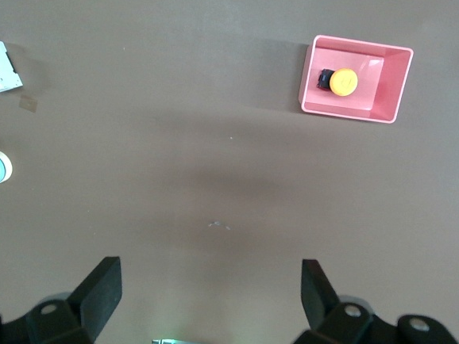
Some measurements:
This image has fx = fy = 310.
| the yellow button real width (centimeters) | 3.9 |
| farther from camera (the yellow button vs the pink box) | pink box |
